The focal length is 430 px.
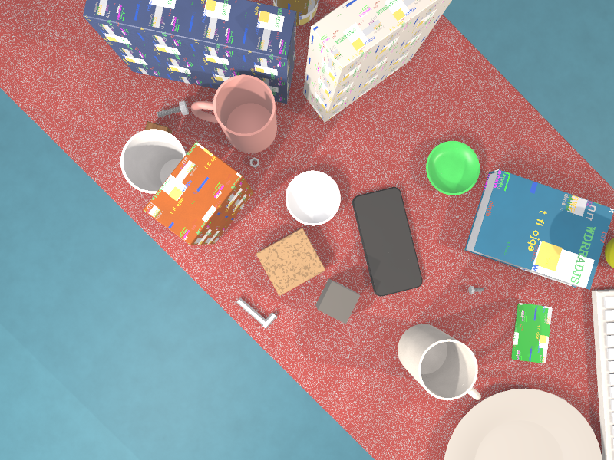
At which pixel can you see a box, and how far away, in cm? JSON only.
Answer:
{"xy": [200, 39], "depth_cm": 47.5}

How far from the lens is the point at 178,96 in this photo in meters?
0.628

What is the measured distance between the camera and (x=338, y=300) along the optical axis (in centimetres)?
58.8

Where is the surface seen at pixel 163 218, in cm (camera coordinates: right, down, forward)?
(-15.5, -1.3, 46.1)

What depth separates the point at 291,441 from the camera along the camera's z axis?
4.105 feet

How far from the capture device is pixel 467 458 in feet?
2.059

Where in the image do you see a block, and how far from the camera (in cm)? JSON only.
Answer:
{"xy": [337, 301], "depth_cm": 58.8}

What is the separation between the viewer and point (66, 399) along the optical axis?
4.012ft

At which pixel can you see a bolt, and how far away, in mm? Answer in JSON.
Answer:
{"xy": [176, 110], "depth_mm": 615}

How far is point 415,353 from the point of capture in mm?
558

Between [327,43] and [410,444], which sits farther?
[410,444]

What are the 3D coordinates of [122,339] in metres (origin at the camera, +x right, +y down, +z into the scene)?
(-0.536, 0.318, 1.235)

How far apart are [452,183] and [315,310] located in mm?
280

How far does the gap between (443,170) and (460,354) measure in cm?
26.7

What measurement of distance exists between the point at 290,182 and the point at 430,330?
0.942 feet

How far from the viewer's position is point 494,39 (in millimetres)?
1313

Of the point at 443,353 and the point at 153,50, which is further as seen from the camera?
the point at 443,353

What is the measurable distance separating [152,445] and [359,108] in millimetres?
1131

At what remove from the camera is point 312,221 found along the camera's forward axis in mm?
619

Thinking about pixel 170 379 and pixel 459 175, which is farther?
pixel 170 379

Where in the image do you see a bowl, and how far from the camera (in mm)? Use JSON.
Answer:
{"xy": [453, 168], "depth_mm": 642}
